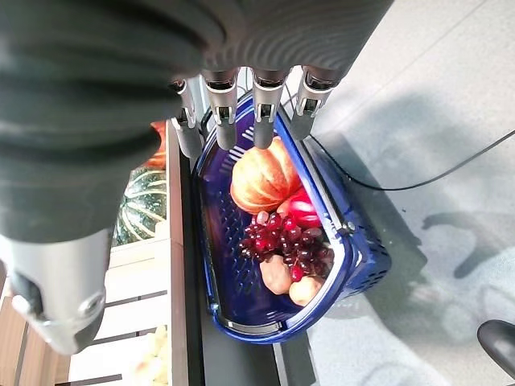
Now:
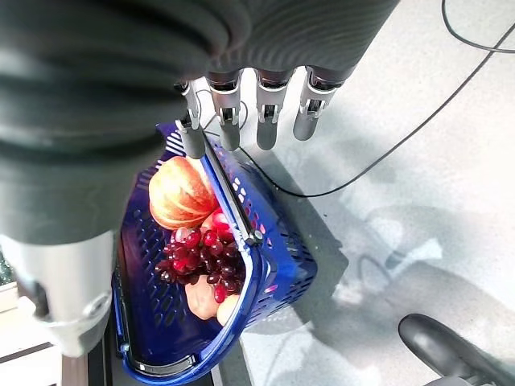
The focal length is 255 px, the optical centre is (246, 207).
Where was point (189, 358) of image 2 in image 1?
[276, 323]
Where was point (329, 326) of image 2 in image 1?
[398, 319]
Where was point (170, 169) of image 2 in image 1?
[253, 157]
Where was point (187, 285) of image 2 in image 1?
[262, 263]
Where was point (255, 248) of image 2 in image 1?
[346, 238]
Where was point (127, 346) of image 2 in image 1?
[216, 305]
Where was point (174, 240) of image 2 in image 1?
[255, 222]
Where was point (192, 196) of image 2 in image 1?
[272, 183]
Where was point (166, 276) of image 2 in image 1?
[247, 252]
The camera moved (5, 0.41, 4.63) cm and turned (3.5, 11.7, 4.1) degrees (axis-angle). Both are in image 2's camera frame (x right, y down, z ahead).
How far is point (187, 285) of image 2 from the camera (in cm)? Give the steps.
Same point in image 1: (262, 263)
Lens distortion: small
With the camera's turn undone = (262, 263) rotated by (-3.5, -11.7, -4.1) degrees = (214, 281)
Disparity in x = 214 - 187 = 27 px
Pixels from centre = 214 - 246 = -32 px
Depth = (focal length * move right - pixels from centre * move ahead) / disparity = (255 * 5 - (-32) * 4.63) / 27 = (1275 - (-148.16)) / 27 = 1423.16 / 27 = 52.7 cm
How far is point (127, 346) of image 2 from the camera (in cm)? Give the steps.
Same point in image 1: (216, 305)
Lens distortion: small
With the camera's turn undone = (216, 305) rotated by (-3.5, -11.7, -4.1) degrees = (168, 332)
Disparity in x = 168 - 127 = 41 px
Pixels from centre = 168 - 246 = -78 px
Depth = (focal length * move right - pixels from centre * move ahead) / disparity = (255 * 5 - (-78) * 4.63) / 41 = (1275 - (-361.14)) / 41 = 1636.14 / 41 = 39.9 cm
